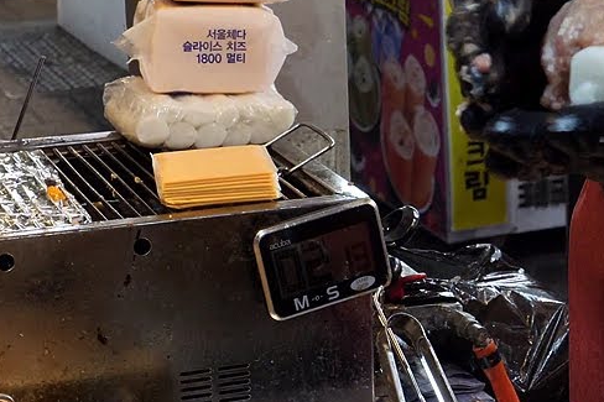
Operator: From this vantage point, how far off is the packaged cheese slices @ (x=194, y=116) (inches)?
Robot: approx. 60.9 in
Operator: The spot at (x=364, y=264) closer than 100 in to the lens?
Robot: yep
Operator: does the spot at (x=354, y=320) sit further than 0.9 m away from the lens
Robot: yep
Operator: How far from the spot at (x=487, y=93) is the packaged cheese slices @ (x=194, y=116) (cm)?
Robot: approx. 66.1 cm
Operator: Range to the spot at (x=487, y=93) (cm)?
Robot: approx. 90.8 cm
